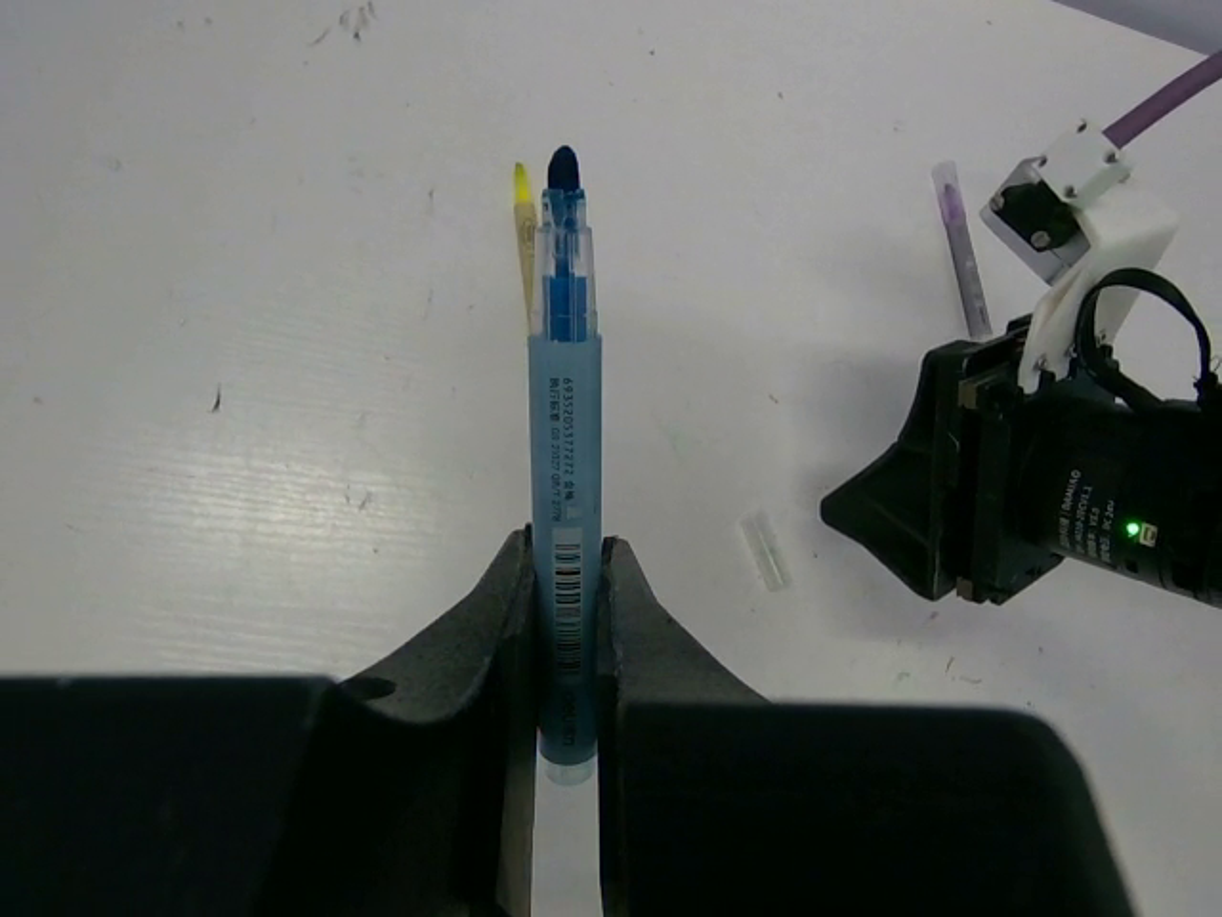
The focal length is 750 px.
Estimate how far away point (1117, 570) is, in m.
0.246
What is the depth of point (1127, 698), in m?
0.435
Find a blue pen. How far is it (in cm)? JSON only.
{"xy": [566, 344], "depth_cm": 10.7}
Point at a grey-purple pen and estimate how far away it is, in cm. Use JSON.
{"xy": [944, 172], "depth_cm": 47.6}
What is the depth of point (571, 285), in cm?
10.5
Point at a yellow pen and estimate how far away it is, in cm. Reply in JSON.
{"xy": [524, 205], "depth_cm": 39.3}
